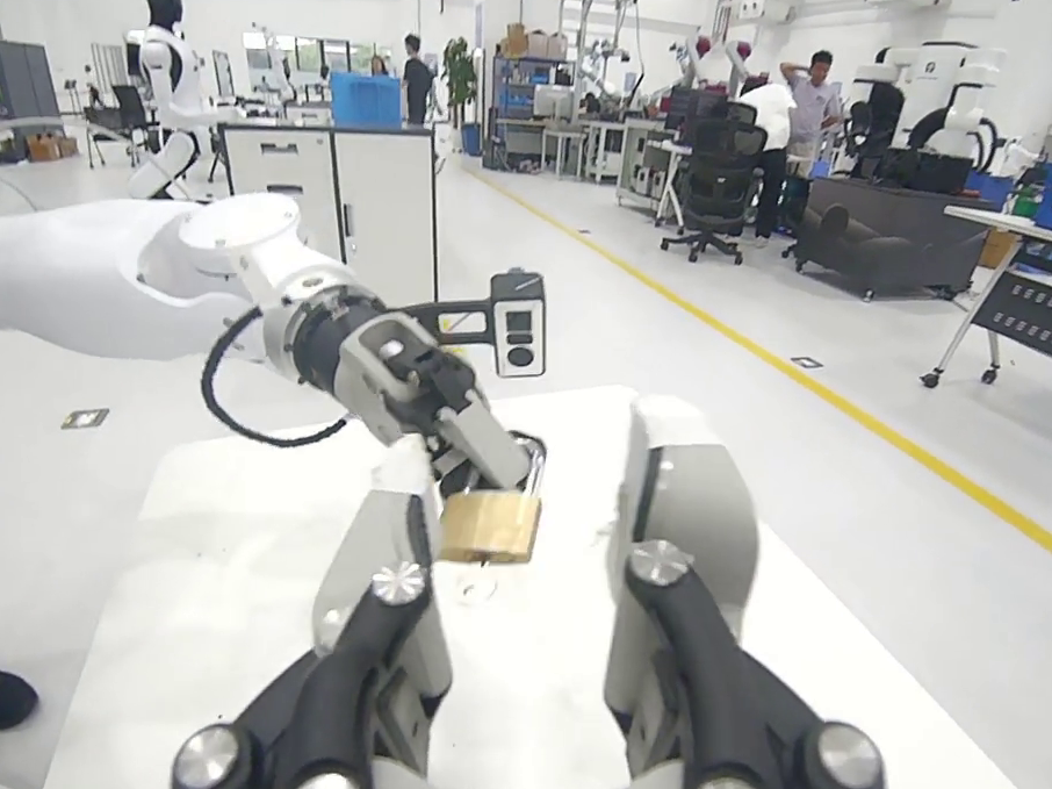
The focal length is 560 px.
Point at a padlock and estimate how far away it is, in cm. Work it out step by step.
Position in the image: (491, 526)
Edges: (452, 495), (540, 503)
Size in pixels = √((540 - 452)² + (503 - 495)²) = 88 px
Actual size ≈ 3.8 cm
Distance = focal length · actual size / size in pixels = 560 · 3.8 / 88 = 24.2 cm
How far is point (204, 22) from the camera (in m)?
5.665
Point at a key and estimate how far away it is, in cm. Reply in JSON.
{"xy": [477, 592], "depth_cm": 47.1}
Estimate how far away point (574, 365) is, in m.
2.459
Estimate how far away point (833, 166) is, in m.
4.095
